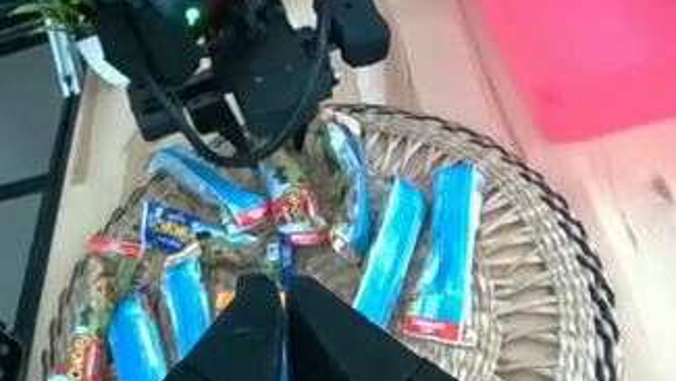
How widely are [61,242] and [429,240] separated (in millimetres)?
299

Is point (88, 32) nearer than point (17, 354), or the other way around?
point (17, 354)

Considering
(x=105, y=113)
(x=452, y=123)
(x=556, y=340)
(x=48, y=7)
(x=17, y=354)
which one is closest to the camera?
(x=556, y=340)

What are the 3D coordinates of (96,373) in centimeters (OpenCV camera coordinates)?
(-16.0, 12.2, 42.8)

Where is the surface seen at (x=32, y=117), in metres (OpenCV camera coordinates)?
(-0.947, -0.227, 1.978)

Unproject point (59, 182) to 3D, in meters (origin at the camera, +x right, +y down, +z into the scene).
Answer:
(-0.252, -0.008, 0.582)

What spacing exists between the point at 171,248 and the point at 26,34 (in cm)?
41.2

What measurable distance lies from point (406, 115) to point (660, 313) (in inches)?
8.72

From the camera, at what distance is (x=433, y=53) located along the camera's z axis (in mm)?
578

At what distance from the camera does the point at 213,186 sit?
49.1cm

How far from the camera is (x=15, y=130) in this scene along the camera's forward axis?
196.1 centimetres

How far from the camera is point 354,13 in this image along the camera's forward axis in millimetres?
475

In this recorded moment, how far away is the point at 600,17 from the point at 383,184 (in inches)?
8.73

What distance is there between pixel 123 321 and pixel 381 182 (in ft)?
0.68

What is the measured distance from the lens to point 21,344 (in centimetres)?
47.6

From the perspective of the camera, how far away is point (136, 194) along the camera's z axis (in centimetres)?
54.1

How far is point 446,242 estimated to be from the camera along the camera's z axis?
0.43 metres

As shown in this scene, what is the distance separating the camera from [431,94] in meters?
0.55

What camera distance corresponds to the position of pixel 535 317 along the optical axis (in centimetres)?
41.5

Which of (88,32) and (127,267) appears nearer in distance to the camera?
(127,267)

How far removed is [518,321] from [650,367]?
6.8 cm

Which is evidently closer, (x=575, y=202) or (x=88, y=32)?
(x=575, y=202)

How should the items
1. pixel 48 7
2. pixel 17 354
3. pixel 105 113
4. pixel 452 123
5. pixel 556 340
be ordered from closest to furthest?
1. pixel 556 340
2. pixel 17 354
3. pixel 452 123
4. pixel 48 7
5. pixel 105 113
